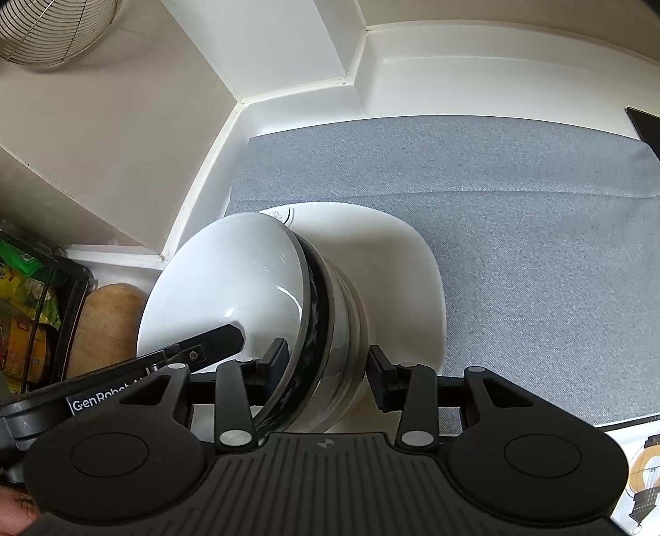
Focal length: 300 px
true distance the spot at pixel (319, 279) to the spot at pixel (165, 72): 29 centimeters.
the dark-banded bowl depth (from camera): 12 centimeters.
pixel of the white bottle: Not visible.
depth to the grey mat at (515, 215): 22 centimeters.
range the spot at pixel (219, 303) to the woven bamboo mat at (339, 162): Woven bamboo mat not visible.
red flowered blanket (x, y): Not found.
